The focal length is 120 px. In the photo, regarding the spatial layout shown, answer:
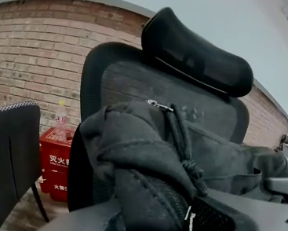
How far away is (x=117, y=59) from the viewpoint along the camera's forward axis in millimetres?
239

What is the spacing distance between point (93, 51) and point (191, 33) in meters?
0.22

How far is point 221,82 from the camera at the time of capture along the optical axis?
0.929 feet

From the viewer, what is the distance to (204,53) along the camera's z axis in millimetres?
255

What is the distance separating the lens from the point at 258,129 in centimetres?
110.7

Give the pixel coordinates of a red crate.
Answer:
(57,162)

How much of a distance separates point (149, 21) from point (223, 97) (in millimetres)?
284

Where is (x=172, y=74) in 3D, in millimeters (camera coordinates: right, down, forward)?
(65, -97, 269)

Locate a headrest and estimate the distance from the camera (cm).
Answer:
[197, 57], 25.6 cm

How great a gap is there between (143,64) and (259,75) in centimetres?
126.7

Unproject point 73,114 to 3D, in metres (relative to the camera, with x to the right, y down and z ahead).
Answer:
(-0.497, -0.017, 0.817)

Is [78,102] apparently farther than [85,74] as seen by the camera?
Yes

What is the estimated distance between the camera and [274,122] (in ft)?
3.79

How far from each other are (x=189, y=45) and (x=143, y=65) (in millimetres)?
116

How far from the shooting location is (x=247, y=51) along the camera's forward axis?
0.73m

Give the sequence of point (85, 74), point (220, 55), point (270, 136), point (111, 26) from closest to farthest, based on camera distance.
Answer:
point (85, 74) < point (220, 55) < point (111, 26) < point (270, 136)

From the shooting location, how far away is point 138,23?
2.416ft

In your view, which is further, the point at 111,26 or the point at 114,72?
the point at 111,26

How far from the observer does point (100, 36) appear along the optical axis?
732 millimetres
